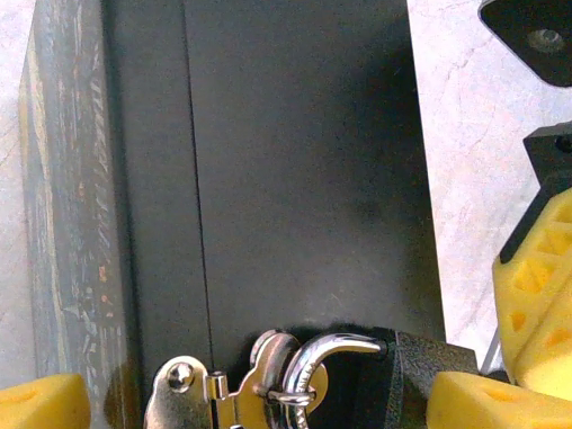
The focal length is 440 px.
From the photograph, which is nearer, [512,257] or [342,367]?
[342,367]

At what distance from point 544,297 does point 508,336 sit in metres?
0.014

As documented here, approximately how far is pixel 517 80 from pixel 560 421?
1.618 feet

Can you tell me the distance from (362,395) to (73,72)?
0.329 ft

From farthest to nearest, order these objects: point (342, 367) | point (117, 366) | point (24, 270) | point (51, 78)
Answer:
point (24, 270) > point (51, 78) > point (342, 367) > point (117, 366)

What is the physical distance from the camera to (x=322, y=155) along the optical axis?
0.335ft

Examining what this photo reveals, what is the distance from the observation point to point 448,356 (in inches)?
4.05

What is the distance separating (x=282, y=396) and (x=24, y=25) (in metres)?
0.243

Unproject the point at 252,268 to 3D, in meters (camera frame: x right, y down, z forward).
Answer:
(-0.007, 0.011, 0.087)

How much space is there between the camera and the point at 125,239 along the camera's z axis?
0.074 meters

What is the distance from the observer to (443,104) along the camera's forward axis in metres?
0.414

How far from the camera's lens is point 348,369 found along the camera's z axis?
100 mm

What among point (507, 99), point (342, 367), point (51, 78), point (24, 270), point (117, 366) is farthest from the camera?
point (507, 99)

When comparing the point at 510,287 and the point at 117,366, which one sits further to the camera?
the point at 510,287

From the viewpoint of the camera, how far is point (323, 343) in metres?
0.091

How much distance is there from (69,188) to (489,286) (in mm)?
401

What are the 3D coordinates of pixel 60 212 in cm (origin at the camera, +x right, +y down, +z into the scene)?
(-6.6, -0.1, 12.5)

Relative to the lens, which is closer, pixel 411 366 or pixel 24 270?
pixel 411 366

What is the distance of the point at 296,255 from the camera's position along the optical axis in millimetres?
94

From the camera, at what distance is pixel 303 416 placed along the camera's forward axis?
3.36 inches

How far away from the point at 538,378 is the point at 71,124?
135mm

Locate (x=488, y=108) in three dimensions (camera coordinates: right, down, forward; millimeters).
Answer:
(198, -104, 451)

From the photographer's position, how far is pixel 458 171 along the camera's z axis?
1.359ft
